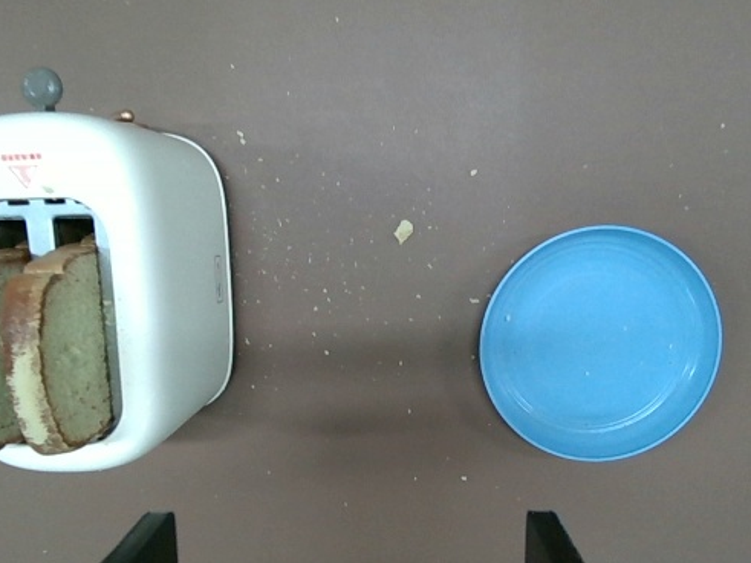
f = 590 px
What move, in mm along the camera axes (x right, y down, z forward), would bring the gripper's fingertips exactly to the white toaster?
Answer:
(-188, -132, 175)
